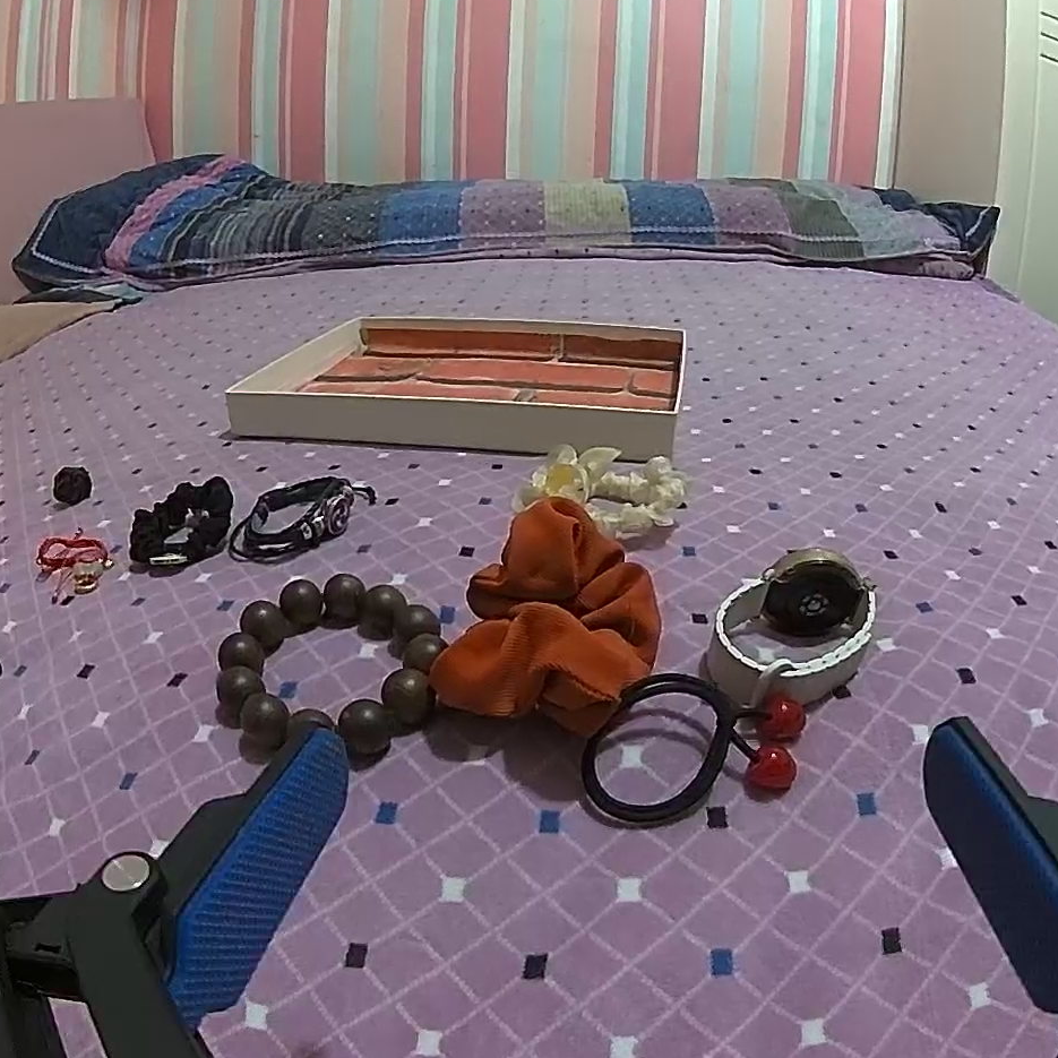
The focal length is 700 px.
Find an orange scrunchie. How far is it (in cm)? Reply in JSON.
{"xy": [569, 630], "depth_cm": 21.8}
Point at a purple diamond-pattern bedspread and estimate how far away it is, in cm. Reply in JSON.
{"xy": [518, 1034], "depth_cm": 15.3}
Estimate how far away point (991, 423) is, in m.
0.551
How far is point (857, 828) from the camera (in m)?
0.210
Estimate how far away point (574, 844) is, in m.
0.206
